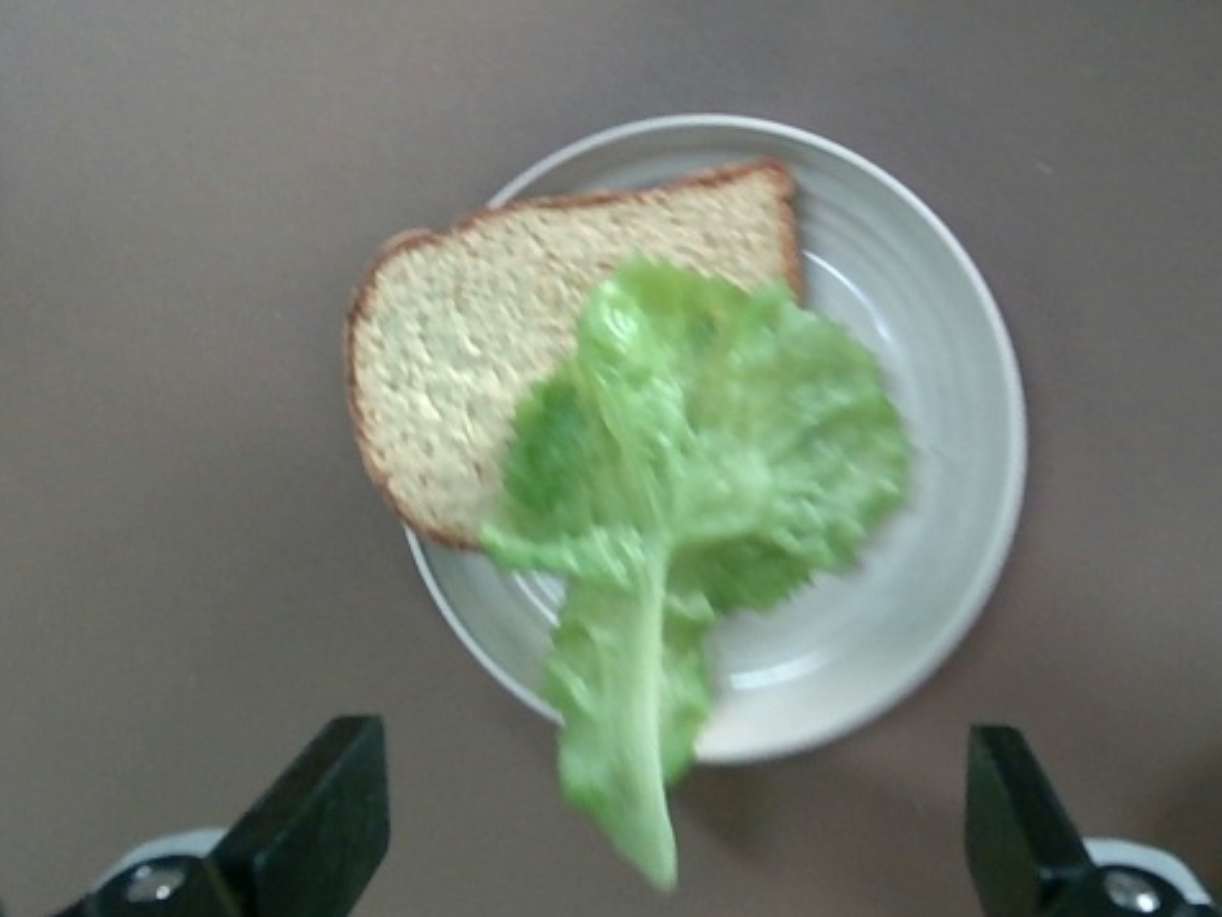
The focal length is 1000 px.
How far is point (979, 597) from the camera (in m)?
0.291
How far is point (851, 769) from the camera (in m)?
0.322
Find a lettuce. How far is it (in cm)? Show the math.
Position in the image: (712, 455)
Endpoints: (558, 711), (797, 304)
Size in the image = √((797 - 558)² + (711 - 304)²) = 472 px
Physical size ≈ 13.8 cm
Depth = focal length · physical size / size in the image = 1000 · 13.8 / 472 = 29.2 cm
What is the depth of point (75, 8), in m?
0.376
